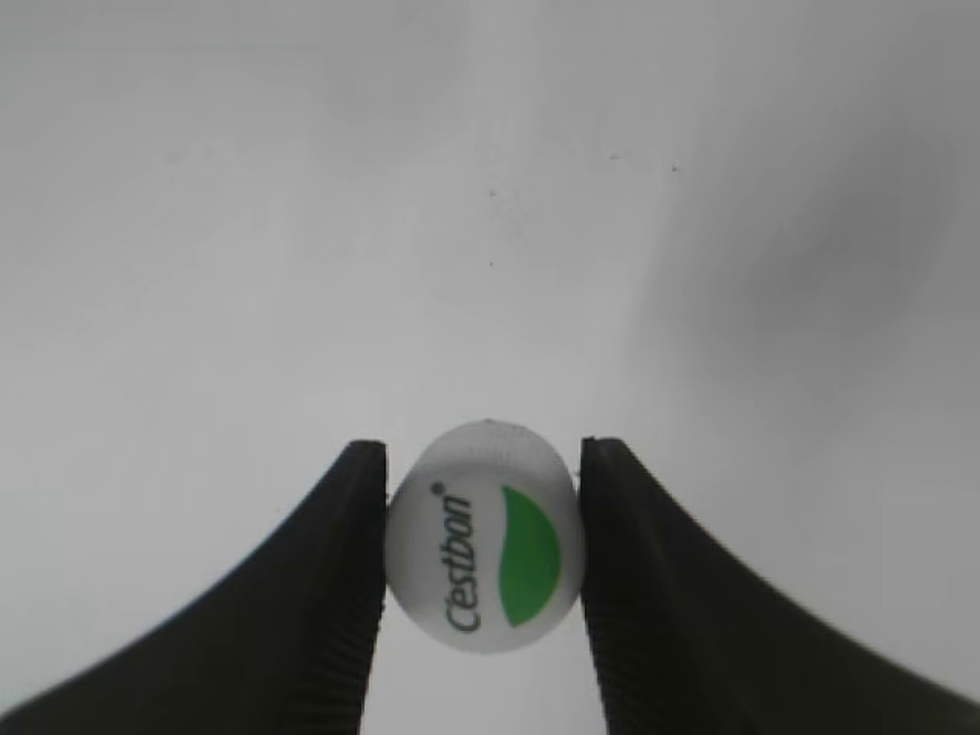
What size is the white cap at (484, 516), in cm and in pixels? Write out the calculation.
Actual size ≈ 3.3 cm
Edges: (484, 421), (484, 653)
Size in pixels = 653 - 421 = 232 px
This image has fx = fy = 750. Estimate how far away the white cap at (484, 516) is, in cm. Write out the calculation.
Depth = focal length * actual size / size in pixels = 750 * 3.3 / 232 = 10.7 cm
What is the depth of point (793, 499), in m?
0.179
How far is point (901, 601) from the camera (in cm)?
18.4
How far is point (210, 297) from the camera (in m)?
0.173
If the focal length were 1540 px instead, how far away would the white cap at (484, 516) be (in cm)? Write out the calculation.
Depth = focal length * actual size / size in pixels = 1540 * 3.3 / 232 = 21.9 cm
